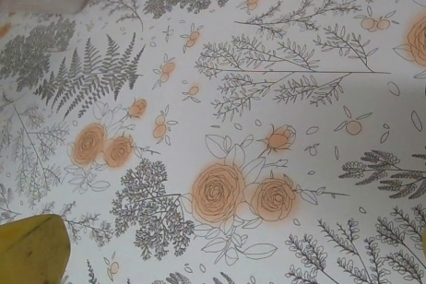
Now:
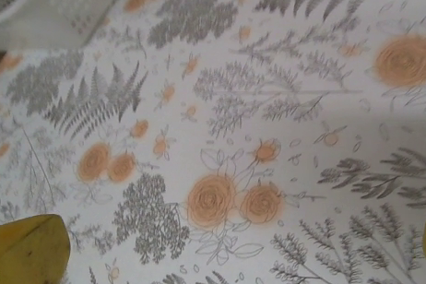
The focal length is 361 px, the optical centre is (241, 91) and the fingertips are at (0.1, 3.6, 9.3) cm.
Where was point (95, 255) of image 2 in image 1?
[93, 247]
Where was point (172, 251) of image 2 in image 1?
[175, 247]
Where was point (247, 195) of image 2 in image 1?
[258, 188]
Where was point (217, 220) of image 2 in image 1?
[224, 215]
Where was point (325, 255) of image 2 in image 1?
[348, 262]
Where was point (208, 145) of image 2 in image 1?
[214, 129]
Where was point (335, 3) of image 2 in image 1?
out of view
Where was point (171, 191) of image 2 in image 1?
[174, 180]
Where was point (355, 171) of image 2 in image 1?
[382, 166]
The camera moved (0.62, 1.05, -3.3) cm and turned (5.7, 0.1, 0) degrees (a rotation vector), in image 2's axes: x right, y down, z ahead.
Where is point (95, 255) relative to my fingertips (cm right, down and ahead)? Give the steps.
Match in image 1: (93, 247)
Lens distortion: small
Corrected for the turn = (93, 247) rotated by (-5.7, -0.1, 0) degrees = (85, 292)
Shift in y = 292 - 255 = 37 px
Pixels from centre = 292 - 91 = 201 px
Depth = (focal length × move down - pixels from centre × move ahead) / shift = (361 × 1.05 - 201 × (-3.3)) / 37 = (379.05 - (-663.3)) / 37 = 1042.35 / 37 = 28.2 cm
Right of the camera ≈ -11.5 cm
Down from the camera ≈ 12.9 cm
Offset = (right, down, depth) - fingertips = (-11.5, 12.9, 28.2) - (0.1, 3.6, 9.3) = (-11.6, 9.3, 18.9) cm
Between the fingers? no
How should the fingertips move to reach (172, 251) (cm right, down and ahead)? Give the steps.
Match in image 1: (175, 247)
Lens distortion: small
Corrected for the turn = (175, 247) rotated by (-5.7, -0.1, 0) degrees = (171, 292)
Shift in y = 292 - 251 = 41 px
Pixels from centre = 292 - 91 = 201 px
Depth = (focal length × move down - pixels from centre × move ahead) / shift = (361 × 1.05 - 201 × (-3.3)) / 41 = (379.05 - (-663.3)) / 41 = 1042.35 / 41 = 25.4 cm
Right of the camera = (x - centre x) × depth / focal length = (172 - 241) × 25.4 / 361 = -4.9 cm
Down from the camera = (y - centre y) × depth / focal length = (251 - 91) × 25.4 / 361 = 11.3 cm
Offset = (right, down, depth) - fingertips = (-4.9, 11.3, 25.4) - (0.1, 3.6, 9.3) = (-5.0, 7.7, 16.1) cm
Between the fingers? no
